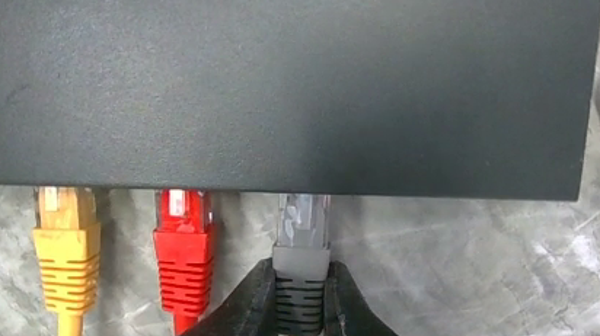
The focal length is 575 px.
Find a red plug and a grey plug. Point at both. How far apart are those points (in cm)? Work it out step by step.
Red plug: pixel (183, 249), depth: about 13.5 cm
Grey plug: pixel (300, 240), depth: about 13.4 cm
Offset in the image plane: about 2.8 cm
Depth offset = 13.5 - 13.4 = 0.1 cm
Straight-line distance = sqrt(offset in the image plane^2 + depth offset^2) = sqrt(2.8^2 + 0.1^2) = 2.8 cm
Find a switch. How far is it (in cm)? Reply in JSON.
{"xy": [223, 46], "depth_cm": 11.6}
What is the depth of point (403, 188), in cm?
12.1
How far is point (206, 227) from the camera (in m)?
0.136
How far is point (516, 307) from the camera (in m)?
0.151
